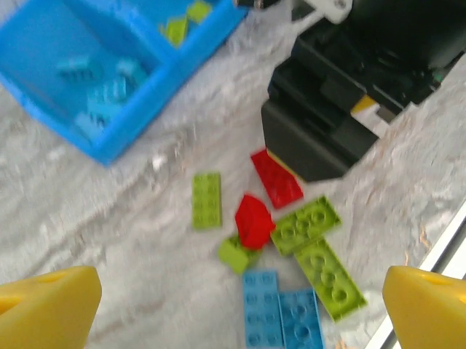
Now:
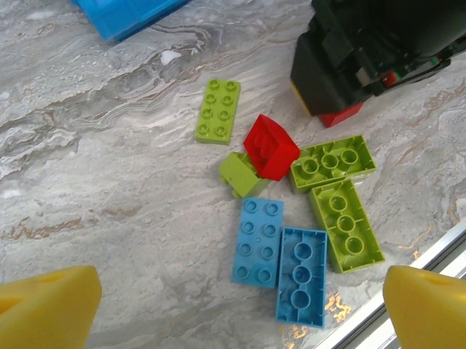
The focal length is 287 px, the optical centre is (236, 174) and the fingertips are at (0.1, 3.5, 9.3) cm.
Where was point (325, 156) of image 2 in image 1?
[299, 220]
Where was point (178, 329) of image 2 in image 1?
out of view
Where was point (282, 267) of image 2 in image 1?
[285, 329]
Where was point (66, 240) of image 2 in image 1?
[113, 342]
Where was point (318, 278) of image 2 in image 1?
[316, 333]
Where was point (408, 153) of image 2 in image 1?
[372, 195]
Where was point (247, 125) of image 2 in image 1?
[233, 206]
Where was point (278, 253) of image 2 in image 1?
[279, 317]
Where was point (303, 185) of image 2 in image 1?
[286, 252]
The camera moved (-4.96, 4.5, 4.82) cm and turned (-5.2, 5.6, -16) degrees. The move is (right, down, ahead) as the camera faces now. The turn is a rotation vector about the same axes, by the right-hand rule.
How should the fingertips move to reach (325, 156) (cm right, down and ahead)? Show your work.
In image 1: (299, 220)
Lens distortion: small
Corrected for the turn = (299, 220) rotated by (5.2, -5.6, 16) degrees = (259, 205)
Shift in x = 259 - 325 = -66 px
Pixels from centre = 259 - 236 = 23 px
Depth = (focal length × move right - pixels from centre × move ahead) / shift = (287 × (-4.96) - 23 × 4.82) / (-66) = (-1423.52 - 110.86) / (-66) = -1534.38 / (-66) = 23.2 cm
Right of the camera = (x - centre x) × depth / focal length = (325 - 236) × 23.2 / 287 = 7.2 cm
Down from the camera = (y - centre y) × depth / focal length = (156 - 174) × 23.2 / 287 = -1.5 cm
Offset = (right, down, depth) - fingertips = (7.2, -1.5, 23.2) - (0.1, 3.5, 9.3) = (7.1, -5.0, 13.9) cm
Between the fingers? no
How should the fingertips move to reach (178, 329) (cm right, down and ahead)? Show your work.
In image 1: out of view, so can't triangulate
Estimated depth ≈ 21.1 cm
Right of the camera = (x - centre x) × depth / focal length = (178 - 236) × 21.1 / 287 = -4.3 cm
Down from the camera = (y - centre y) × depth / focal length = (329 - 174) × 21.1 / 287 = 11.4 cm
Offset = (right, down, depth) - fingertips = (-4.3, 11.4, 21.1) - (0.1, 3.5, 9.3) = (-4.4, 7.9, 11.8) cm
Between the fingers? no
